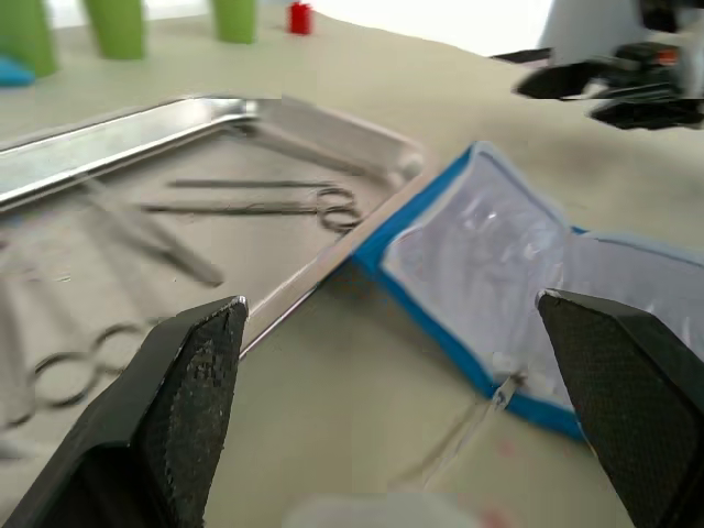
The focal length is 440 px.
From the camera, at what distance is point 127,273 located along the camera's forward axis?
8.57 inches

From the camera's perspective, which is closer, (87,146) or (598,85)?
(87,146)

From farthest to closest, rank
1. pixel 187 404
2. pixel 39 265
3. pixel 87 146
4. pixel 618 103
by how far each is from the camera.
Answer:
pixel 618 103 → pixel 87 146 → pixel 39 265 → pixel 187 404

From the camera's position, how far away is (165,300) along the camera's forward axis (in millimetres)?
205

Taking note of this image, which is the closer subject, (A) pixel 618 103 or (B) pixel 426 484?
(B) pixel 426 484

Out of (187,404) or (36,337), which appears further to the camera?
(36,337)

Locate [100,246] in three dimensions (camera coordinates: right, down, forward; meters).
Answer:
(-0.137, -0.009, 0.231)

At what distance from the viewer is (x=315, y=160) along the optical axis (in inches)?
13.07

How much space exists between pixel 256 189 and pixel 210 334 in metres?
0.224

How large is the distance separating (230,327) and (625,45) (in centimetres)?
39.5

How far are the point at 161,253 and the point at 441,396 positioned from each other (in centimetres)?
16.1

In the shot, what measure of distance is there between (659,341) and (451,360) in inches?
4.90

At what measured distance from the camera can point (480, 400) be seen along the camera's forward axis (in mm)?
173

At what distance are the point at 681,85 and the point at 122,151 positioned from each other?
39.8 cm

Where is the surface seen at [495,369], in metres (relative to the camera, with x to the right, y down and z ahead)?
(0.058, 0.043, 0.176)

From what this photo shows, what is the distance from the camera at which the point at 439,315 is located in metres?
0.175

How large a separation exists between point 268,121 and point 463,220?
0.656 ft

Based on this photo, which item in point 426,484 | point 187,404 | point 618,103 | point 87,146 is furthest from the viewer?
point 618,103

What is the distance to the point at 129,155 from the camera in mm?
284

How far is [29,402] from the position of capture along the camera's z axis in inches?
6.19

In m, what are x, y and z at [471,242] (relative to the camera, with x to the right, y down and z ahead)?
(0.060, -0.011, 0.221)

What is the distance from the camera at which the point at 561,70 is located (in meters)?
0.375

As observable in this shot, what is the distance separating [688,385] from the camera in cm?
6.1
